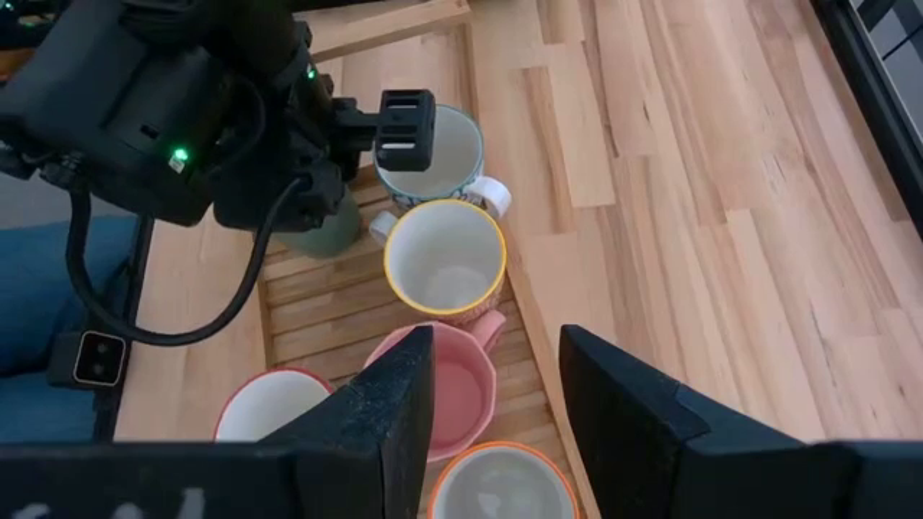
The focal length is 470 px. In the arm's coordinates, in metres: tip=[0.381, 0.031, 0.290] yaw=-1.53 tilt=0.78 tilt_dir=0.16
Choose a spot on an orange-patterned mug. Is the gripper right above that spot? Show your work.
Orange-patterned mug: at (443, 242)
Where the gripper would land: (512, 430)
Error right in the image ≈ -0.050 m
Error up in the image ≈ 0.139 m
Image right, in the arm's axes = (cos(yaw), sin(yaw)) = (cos(-1.53), sin(-1.53)) = (0.041, -0.999)
Image up, in the arm's axes = (-sin(yaw), cos(yaw)) = (0.999, 0.041)
Move = error right × image right + error up × image up = -0.050 × (0.041, -0.999) + 0.139 × (0.999, 0.041) = (0.137, 0.056) m
New position = tip + move = (0.381, 0.031) + (0.137, 0.056) = (0.518, 0.087) m
Length of the move = √(0.137² + 0.056²) = 0.148 m
Lined up (within 0.02 m)? 0.148 ≥ 0.02, so no
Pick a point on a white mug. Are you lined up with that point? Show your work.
White mug: at (453, 179)
Where the gripper would land: (512, 430)
Error right in the image ≈ -0.038 m
Error up in the image ≈ 0.172 m
Image right, in the arm's axes = (cos(yaw), sin(yaw)) = (cos(-1.53), sin(-1.53)) = (0.041, -0.999)
Image up, in the arm's axes = (-sin(yaw), cos(yaw)) = (0.999, 0.041)
Move = error right × image right + error up × image up = -0.038 × (0.041, -0.999) + 0.172 × (0.999, 0.041) = (0.170, 0.045) m
New position = tip + move = (0.381, 0.031) + (0.170, 0.045) = (0.551, 0.076) m
Length of the move = √(0.170² + 0.045²) = 0.176 m
Lined up (within 0.02 m)? 0.176 ≥ 0.02, so no
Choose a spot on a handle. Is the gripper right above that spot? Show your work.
Handle: at (488, 188)
Where the gripper would land: (512, 430)
Error right in the image ≈ -0.012 m
Error up in the image ≈ 0.166 m
Image right, in the arm's axes = (cos(yaw), sin(yaw)) = (cos(-1.53), sin(-1.53)) = (0.041, -0.999)
Image up, in the arm's axes = (-sin(yaw), cos(yaw)) = (0.999, 0.041)
Move = error right × image right + error up × image up = -0.012 × (0.041, -0.999) + 0.166 × (0.999, 0.041) = (0.165, 0.019) m
New position = tip + move = (0.381, 0.031) + (0.165, 0.019) = (0.546, 0.050) m
Length of the move = √(0.165² + 0.019²) = 0.166 m
Lined up (within 0.02 m)? 0.166 ≥ 0.02, so no
